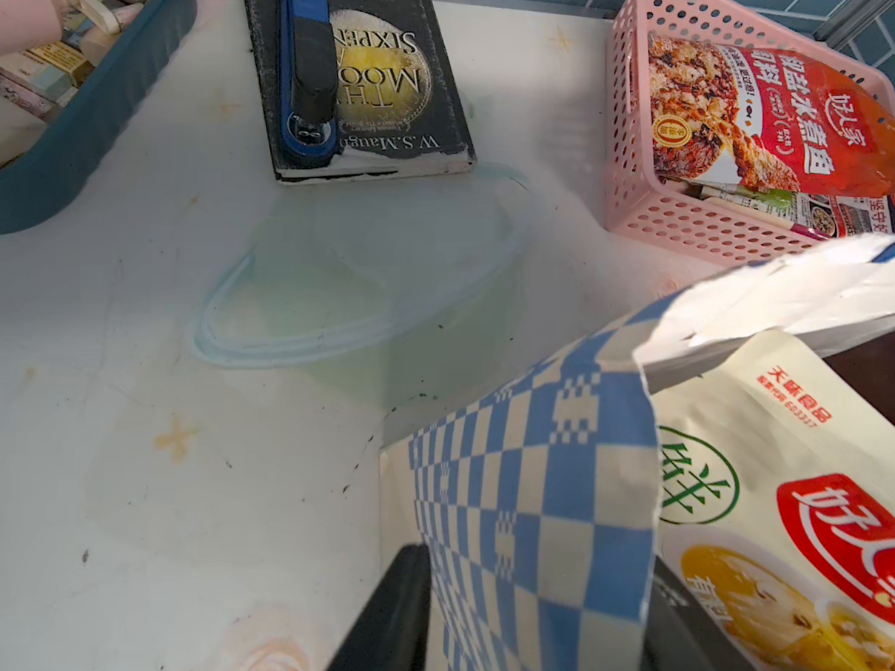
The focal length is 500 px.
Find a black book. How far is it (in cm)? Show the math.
Pixel: (404, 132)
Edge pixels: (255, 61), (439, 31)
Span in the image = √((439 − 255)² + (61 − 31)²) = 186 px
Physical span ≈ 14.6 cm
Distance = focal length × physical span ÷ span in the image = 500 × 14.6 ÷ 186 = 39.2 cm
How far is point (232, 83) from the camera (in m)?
0.36
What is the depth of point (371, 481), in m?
0.31
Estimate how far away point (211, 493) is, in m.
0.28
